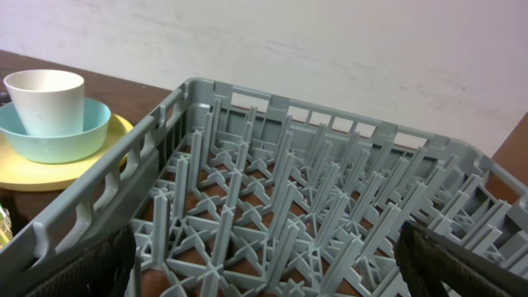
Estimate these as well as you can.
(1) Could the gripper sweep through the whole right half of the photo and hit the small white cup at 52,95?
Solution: no
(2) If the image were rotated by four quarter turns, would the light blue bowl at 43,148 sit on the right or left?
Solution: left
